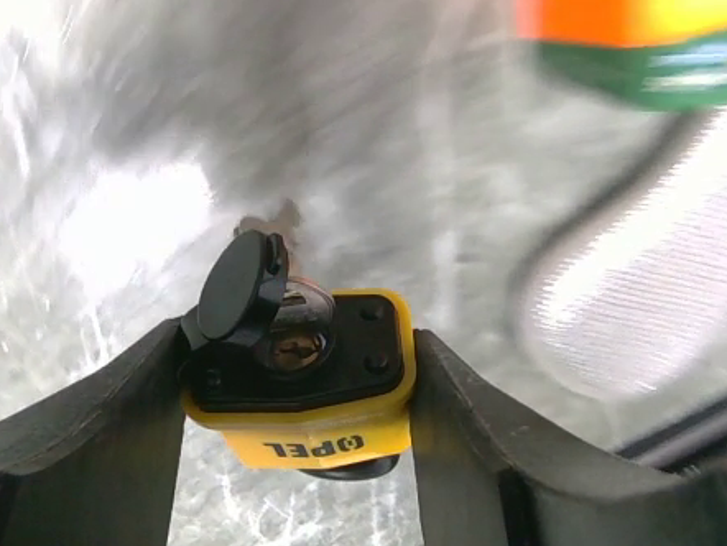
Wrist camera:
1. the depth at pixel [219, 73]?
It's 194 mm away.
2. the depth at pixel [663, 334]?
It's 268 mm away.
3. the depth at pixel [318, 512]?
It's 295 mm away.
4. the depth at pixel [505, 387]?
It's 285 mm away.
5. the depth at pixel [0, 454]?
It's 74 mm away.
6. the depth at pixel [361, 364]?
It's 128 mm away.
